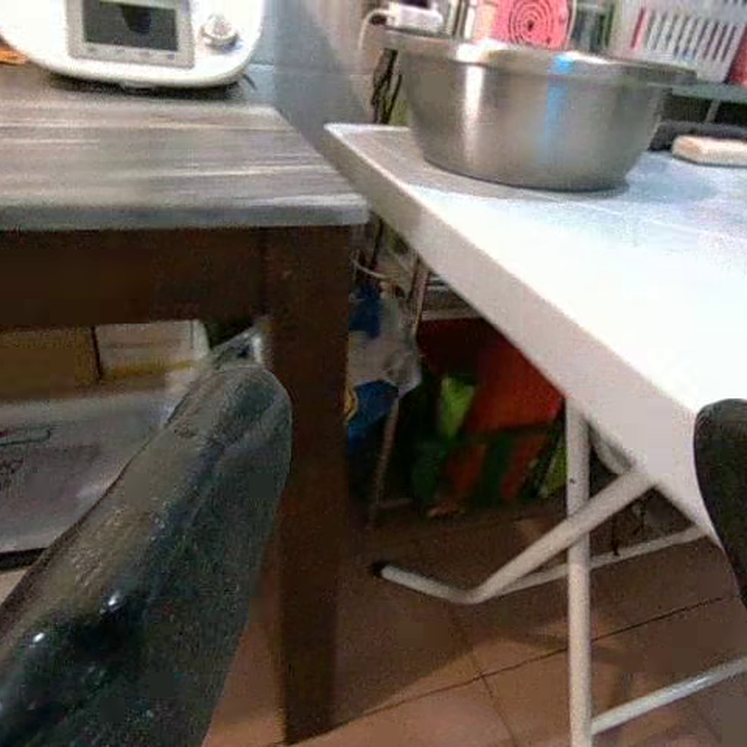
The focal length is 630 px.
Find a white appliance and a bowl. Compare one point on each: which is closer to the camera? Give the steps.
White appliance: at (131, 42), depth ≈ 66.6 cm
Bowl: at (512, 115), depth ≈ 48.8 cm
Depths: 48.8 < 66.6
Answer: bowl
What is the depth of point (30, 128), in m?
0.509
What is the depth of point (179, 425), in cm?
7.6
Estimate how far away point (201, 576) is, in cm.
6.7
